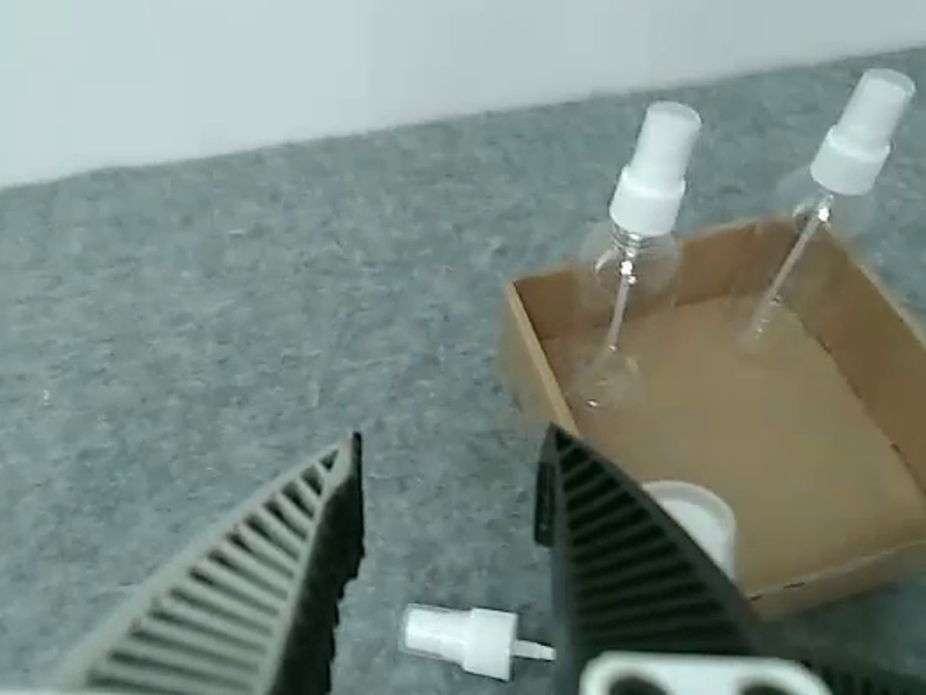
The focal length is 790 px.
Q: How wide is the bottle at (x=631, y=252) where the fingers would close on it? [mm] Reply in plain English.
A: The width of the bottle at (x=631, y=252) is 35 millimetres.
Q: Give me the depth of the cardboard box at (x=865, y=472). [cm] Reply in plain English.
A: The camera sees the cardboard box at (x=865, y=472) at a depth of 31.8 centimetres.
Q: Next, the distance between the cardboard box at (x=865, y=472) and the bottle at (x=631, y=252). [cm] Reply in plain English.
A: The 3D distance between the cardboard box at (x=865, y=472) and the bottle at (x=631, y=252) comes to 13.9 centimetres.
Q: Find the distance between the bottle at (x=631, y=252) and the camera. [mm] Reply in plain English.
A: The distance between the lens and the bottle at (x=631, y=252) is 275 millimetres.
